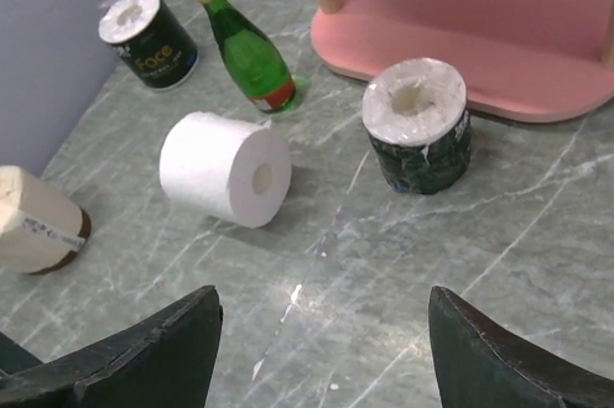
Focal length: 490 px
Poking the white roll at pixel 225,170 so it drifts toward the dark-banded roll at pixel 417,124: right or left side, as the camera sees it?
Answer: left
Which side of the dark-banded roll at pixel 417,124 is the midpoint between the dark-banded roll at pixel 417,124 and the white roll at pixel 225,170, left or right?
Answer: left
